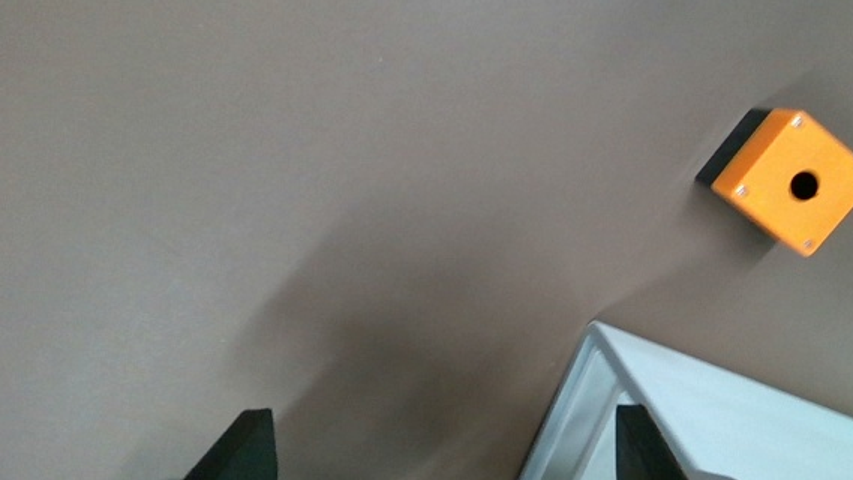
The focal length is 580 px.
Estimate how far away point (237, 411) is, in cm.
47.9
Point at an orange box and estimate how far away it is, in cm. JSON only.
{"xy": [787, 182], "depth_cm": 39.5}
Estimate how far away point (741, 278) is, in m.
0.474
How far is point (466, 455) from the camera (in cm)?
49.8
